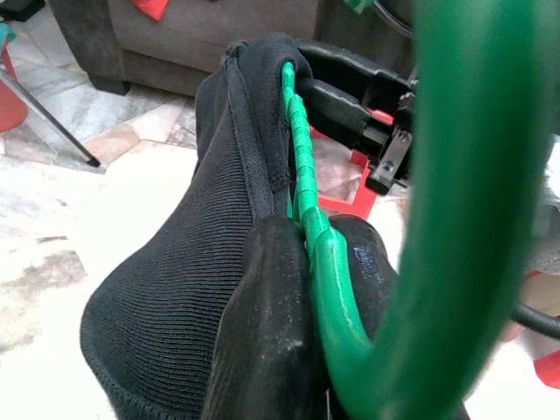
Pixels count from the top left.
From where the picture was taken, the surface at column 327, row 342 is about 6 centimetres away.
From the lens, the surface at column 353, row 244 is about 7 centimetres away.
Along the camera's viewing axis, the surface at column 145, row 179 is 104 centimetres out.
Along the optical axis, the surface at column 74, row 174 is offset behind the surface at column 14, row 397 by 32 centimetres.
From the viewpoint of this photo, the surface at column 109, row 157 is 107 centimetres away.
